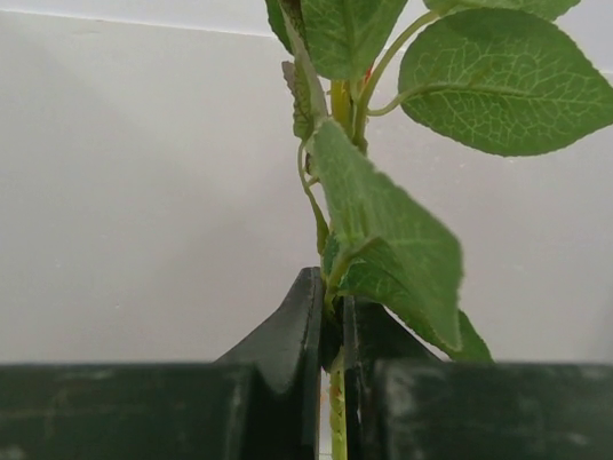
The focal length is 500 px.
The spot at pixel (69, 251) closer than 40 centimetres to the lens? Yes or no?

No

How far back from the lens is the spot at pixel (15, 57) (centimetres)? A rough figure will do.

Around 55 centimetres

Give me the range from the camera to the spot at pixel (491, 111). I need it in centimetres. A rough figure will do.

Around 10 centimetres

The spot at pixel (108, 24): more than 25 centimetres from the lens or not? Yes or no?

Yes

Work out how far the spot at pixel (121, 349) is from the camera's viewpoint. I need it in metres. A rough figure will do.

Around 0.69 metres

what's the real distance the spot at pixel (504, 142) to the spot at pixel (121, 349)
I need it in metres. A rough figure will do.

Around 0.67 metres

